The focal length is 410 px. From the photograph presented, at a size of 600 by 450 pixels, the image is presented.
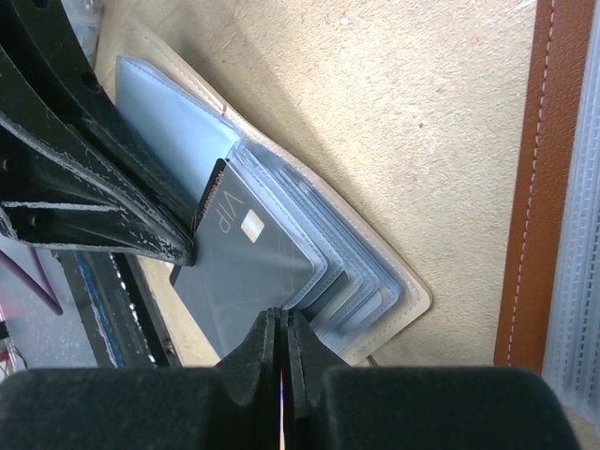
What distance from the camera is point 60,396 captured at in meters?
0.032

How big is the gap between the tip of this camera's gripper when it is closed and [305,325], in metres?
0.027

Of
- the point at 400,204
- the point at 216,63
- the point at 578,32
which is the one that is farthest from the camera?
the point at 216,63

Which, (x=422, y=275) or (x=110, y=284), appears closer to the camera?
(x=422, y=275)

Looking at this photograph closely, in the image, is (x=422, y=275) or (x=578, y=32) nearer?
(x=578, y=32)

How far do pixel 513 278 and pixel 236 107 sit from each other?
0.424 feet

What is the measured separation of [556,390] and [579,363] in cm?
1.1

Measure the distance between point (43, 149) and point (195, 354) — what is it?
15.7 cm

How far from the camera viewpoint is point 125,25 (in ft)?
0.757

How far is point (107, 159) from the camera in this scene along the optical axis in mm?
160

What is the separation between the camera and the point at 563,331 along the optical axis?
0.096m

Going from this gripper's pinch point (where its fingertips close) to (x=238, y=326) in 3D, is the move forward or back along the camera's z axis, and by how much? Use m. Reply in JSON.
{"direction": "forward", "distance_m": 0.021}

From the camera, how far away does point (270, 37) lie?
15.9cm

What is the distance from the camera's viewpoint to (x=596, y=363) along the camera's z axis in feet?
0.291

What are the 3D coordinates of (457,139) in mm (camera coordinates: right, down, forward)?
(45, -25, 119)

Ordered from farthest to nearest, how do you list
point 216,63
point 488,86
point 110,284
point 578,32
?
point 110,284, point 216,63, point 488,86, point 578,32

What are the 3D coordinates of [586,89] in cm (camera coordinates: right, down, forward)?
(6.0, -2.8, 8.6)

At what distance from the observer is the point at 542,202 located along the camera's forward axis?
0.100 metres

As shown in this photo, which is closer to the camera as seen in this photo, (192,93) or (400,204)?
(400,204)

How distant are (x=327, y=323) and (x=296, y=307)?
1.2 cm

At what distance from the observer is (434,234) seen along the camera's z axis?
129 millimetres

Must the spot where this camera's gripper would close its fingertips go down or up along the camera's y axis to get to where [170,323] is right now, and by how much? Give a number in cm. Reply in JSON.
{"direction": "down", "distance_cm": 2.8}

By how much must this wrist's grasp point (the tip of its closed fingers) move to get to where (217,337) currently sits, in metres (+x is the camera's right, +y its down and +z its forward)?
(-0.031, 0.013, 0.035)

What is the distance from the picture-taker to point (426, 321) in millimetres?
137

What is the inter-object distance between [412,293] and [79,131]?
138mm

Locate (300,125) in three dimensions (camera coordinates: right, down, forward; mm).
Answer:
(0, -38, 157)

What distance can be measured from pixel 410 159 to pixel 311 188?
3.5 centimetres
